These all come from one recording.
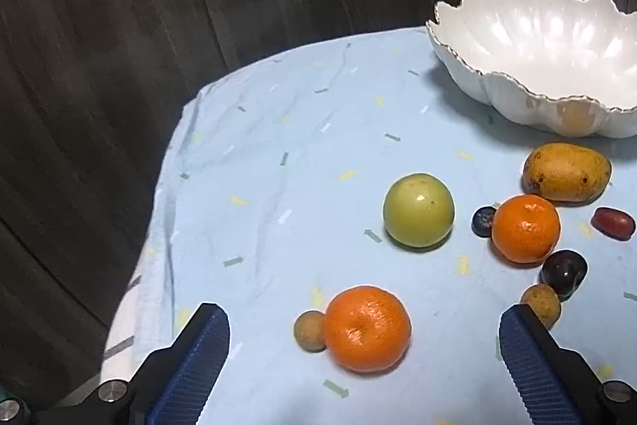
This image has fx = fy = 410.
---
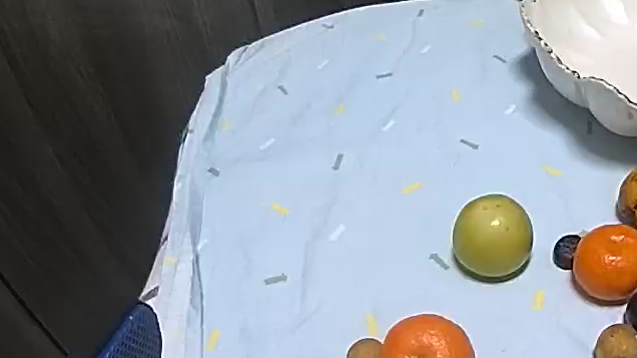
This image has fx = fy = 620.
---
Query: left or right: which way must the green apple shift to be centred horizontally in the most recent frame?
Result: left
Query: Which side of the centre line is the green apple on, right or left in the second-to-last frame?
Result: right
